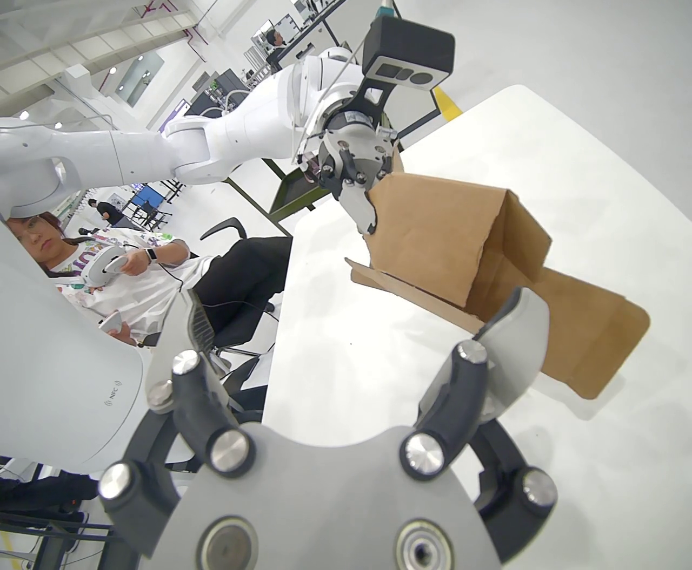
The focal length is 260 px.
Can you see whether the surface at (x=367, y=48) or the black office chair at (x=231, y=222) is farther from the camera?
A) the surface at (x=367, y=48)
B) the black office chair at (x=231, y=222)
B
